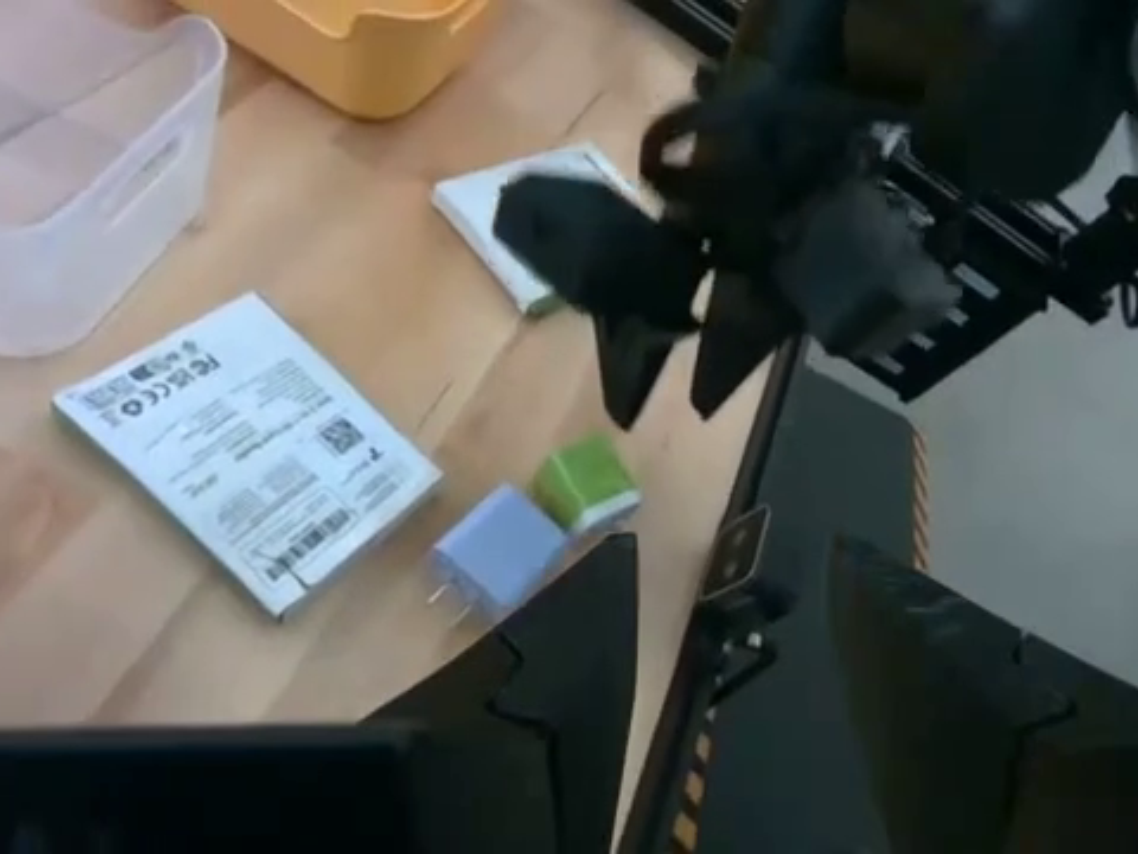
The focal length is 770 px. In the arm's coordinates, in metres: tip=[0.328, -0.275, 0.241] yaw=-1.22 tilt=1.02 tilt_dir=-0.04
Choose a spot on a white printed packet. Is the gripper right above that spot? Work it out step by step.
White printed packet: at (252, 447)
Where the gripper would land: (357, 776)
Gap right in the image ≈ -0.065 m
Gap up in the image ≈ 0.107 m
Image right, in the arm's axes = (cos(yaw), sin(yaw)) = (cos(-1.22), sin(-1.22)) = (0.344, -0.939)
Image up, in the arm's axes = (-sin(yaw), cos(yaw)) = (0.939, 0.344)
Move = gap right · image right + gap up · image up = -0.065 · (0.344, -0.939) + 0.107 · (0.939, 0.344) = (0.078, 0.098) m
Goal = tip + move = (0.328, -0.275) + (0.078, 0.098) = (0.406, -0.177) m
Distance to move = √(0.078² + 0.098²) = 0.125 m
Lined up (within 0.02 m)? 0.125 ≥ 0.02, so no
